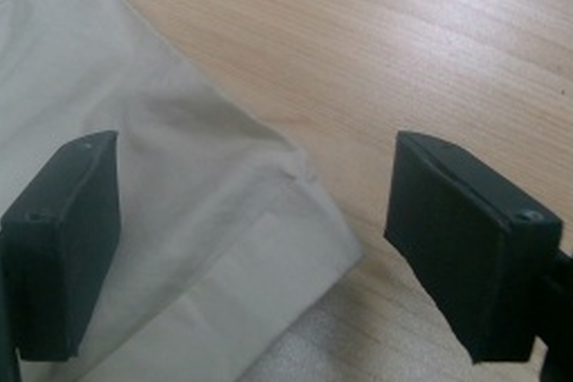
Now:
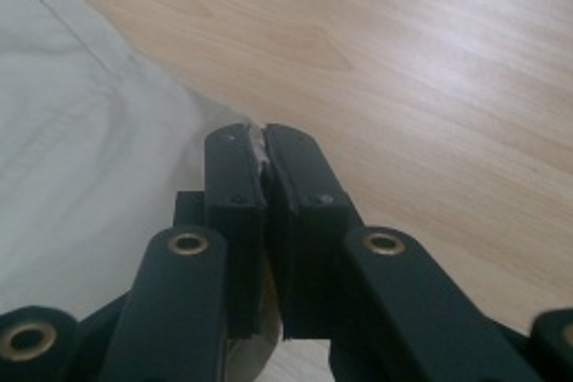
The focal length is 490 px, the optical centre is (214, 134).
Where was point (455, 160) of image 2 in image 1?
[459, 79]
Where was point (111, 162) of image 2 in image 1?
[3, 78]
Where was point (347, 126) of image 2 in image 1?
[320, 36]
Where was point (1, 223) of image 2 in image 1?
out of view
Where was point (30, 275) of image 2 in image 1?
out of view
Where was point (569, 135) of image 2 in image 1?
out of view
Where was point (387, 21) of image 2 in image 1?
out of view
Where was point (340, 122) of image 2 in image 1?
[312, 31]
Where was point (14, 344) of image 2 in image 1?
on the gripper
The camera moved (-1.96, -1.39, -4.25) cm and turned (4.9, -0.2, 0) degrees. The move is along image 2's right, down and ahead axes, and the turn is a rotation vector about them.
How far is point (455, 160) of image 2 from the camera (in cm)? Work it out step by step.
In image 1: (459, 79)
Lens distortion: small
Corrected for the turn = (459, 79) rotated by (-4.9, 0.2, 0) degrees = (460, 121)
Shift in y = 121 - 160 = -39 px
Pixels from centre = 121 - 134 = -13 px
Depth = (focal length × move down - pixels from centre × move ahead) / shift = (490 × (-1.39) - (-13) × (-4.25)) / (-39) = (-681.1 - 55.25) / (-39) = -736.35 / (-39) = 18.9 cm
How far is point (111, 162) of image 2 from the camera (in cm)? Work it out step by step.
In image 1: (3, 78)
Lens distortion: small
Corrected for the turn = (3, 78) rotated by (-4.9, 0.2, 0) degrees = (6, 120)
Shift in x = 6 - 111 = -105 px
Pixels from centre = 6 - 214 = -208 px
Depth = (focal length × move right - pixels from centre × move ahead) / shift = (490 × (-1.96) - (-208) × (-4.25)) / (-105) = (-960.4 - 884) / (-105) = -1844.4 / (-105) = 17.6 cm
